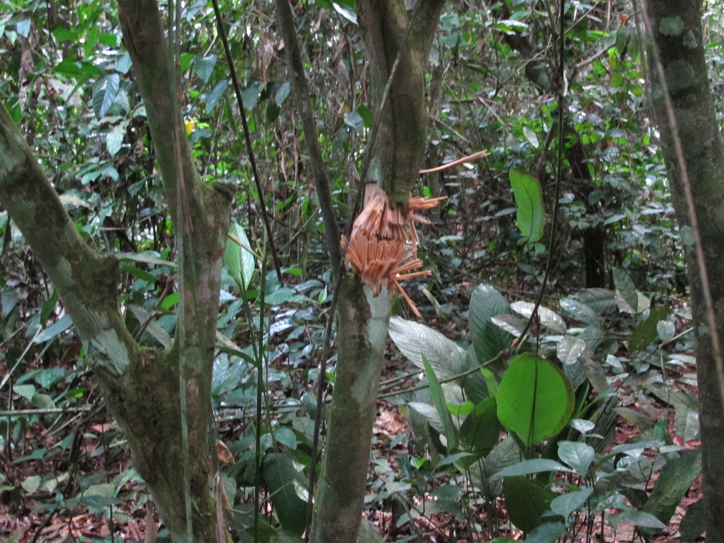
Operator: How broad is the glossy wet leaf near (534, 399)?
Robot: Best guess: 18.0 cm.
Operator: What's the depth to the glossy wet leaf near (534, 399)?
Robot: Somewhere near 189.0 cm.
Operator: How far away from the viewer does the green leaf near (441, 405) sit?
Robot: Approximately 195.8 cm.
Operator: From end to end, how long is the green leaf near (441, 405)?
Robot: Around 24.2 cm long.
